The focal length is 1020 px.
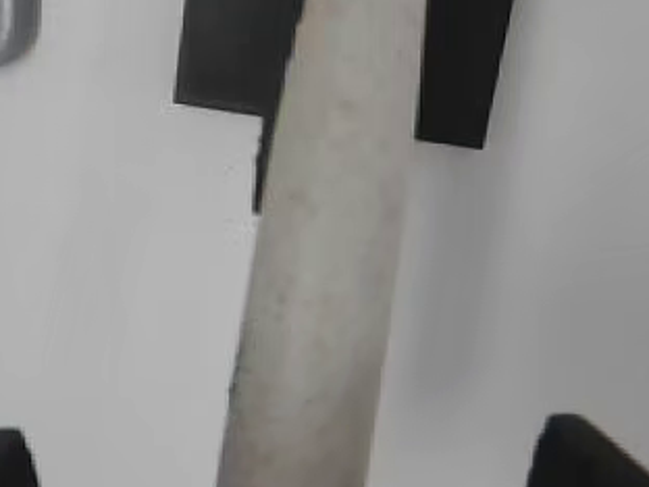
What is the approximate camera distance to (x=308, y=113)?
0.380 feet

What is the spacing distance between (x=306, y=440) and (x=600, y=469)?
34 millimetres

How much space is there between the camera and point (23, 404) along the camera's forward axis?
275mm

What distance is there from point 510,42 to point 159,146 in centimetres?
9.0

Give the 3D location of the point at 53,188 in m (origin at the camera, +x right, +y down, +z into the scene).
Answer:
(-0.069, -0.014, 0.260)

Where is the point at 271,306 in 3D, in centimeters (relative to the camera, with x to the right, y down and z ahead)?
(-0.6, 0.7, 11.7)

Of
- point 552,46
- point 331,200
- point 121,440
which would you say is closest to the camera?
point 331,200

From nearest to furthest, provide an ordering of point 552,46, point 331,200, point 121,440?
point 331,200 < point 552,46 < point 121,440

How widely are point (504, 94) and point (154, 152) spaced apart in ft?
0.29

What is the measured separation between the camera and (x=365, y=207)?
117 mm

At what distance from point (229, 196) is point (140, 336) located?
45mm

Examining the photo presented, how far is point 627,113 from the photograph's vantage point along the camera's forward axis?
9.98 inches

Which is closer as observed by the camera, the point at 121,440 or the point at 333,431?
the point at 333,431

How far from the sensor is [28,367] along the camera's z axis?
0.891 feet

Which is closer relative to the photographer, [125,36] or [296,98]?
[296,98]

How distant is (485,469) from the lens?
0.28 meters

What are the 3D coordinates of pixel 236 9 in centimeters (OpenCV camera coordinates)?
(-2.1, -5.5, 24.4)

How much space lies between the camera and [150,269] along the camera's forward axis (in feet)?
0.87

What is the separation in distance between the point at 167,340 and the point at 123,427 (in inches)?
1.13

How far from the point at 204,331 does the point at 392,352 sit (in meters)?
0.05

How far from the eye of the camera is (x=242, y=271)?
0.868ft

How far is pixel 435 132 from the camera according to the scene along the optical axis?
0.824ft

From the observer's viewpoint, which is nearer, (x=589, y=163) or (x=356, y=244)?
(x=356, y=244)
